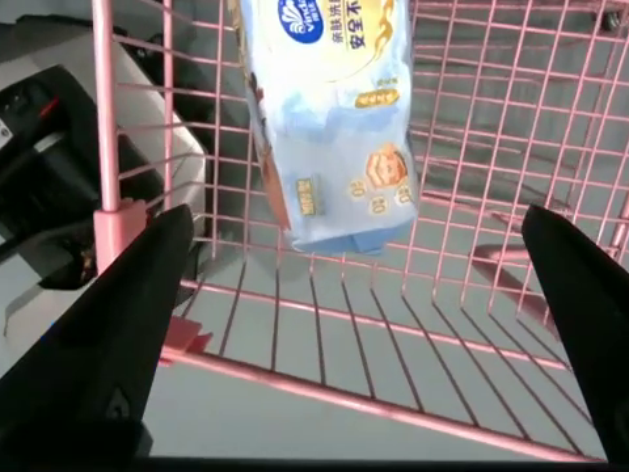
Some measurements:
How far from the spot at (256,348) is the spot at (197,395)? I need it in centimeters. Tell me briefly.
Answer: From the spot at (197,395) to the spot at (256,348) it is 19.0 centimeters.
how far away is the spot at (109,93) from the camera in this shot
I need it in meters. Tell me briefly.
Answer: The camera is separated from the spot at (109,93) by 0.196 meters.
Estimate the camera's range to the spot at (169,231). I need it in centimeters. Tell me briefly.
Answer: The z-distance from the camera to the spot at (169,231) is 12.0 centimeters.
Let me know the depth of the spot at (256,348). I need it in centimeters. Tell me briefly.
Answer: The spot at (256,348) is at a depth of 101.9 centimeters.
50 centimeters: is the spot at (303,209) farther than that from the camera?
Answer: No.
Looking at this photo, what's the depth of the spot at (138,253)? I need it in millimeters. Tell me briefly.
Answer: The spot at (138,253) is at a depth of 108 millimeters.
